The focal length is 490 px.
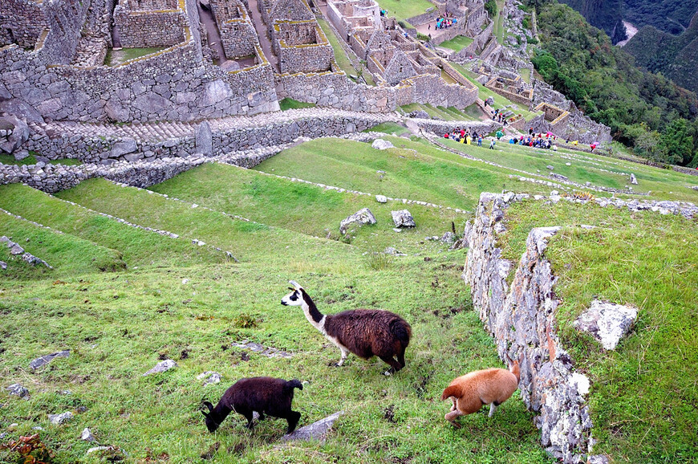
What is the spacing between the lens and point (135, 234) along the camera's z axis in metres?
17.8

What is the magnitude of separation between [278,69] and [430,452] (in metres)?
30.1

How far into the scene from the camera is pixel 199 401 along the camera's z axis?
8125mm

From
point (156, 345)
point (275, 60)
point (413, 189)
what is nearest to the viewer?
point (156, 345)

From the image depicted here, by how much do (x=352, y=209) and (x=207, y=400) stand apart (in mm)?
13653

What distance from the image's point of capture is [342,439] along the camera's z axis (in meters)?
6.96

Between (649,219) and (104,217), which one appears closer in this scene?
(649,219)

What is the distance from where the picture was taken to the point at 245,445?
7.15 m

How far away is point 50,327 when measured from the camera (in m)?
10.8

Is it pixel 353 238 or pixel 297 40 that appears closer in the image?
pixel 353 238

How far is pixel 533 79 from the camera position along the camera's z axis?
74625mm

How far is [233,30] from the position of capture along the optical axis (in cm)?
3105

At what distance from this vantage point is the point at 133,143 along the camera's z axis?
2338cm

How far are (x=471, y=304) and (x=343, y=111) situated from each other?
946 inches

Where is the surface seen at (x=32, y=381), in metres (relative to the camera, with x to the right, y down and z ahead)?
(-5.48, 2.59, 8.55)

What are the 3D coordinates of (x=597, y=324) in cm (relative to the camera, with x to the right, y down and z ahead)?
(336, 125, 668)

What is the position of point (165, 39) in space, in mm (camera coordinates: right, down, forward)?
(-10102, -10589, 27219)

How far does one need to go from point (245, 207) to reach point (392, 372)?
48.0 feet

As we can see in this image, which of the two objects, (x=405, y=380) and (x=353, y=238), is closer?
(x=405, y=380)

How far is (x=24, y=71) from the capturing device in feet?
70.2

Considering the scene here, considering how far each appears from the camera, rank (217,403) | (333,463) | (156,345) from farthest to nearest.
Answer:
(156,345)
(217,403)
(333,463)

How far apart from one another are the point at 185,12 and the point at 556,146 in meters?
31.0

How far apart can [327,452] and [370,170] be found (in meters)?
19.6
